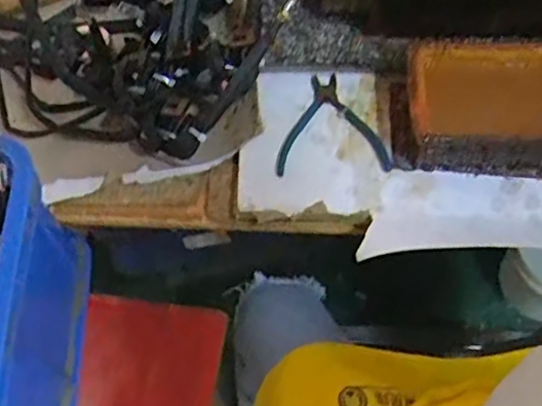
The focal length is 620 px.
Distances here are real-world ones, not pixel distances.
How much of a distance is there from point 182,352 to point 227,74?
31.6 cm

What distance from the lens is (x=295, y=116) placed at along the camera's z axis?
0.738 meters

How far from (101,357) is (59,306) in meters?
0.073

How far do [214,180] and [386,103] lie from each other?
0.731 feet

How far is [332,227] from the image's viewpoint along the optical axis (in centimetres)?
69.5

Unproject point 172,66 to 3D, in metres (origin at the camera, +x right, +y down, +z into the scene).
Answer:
(-0.115, -0.160, 0.734)

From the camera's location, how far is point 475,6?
29.29 inches

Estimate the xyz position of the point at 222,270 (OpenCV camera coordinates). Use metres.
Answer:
(-0.110, 0.154, 1.426)

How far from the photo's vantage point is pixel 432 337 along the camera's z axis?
4.300 ft

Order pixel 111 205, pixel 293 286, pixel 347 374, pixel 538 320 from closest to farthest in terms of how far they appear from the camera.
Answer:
pixel 347 374, pixel 111 205, pixel 293 286, pixel 538 320

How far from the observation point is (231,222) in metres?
0.696

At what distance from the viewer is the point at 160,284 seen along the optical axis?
142.1 centimetres

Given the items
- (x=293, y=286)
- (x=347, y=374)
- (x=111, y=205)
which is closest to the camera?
(x=347, y=374)

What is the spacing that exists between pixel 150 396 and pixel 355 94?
1.361 ft

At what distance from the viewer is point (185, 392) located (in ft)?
2.157

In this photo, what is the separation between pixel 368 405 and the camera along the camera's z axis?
62.6 cm

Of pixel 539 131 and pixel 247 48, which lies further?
pixel 539 131

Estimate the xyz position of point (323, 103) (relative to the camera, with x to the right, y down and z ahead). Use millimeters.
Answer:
(64, -119, 745)

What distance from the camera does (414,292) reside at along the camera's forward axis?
1.499 m

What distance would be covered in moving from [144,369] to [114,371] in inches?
1.25

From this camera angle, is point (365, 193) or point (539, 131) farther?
point (539, 131)

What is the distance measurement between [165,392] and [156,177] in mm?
244
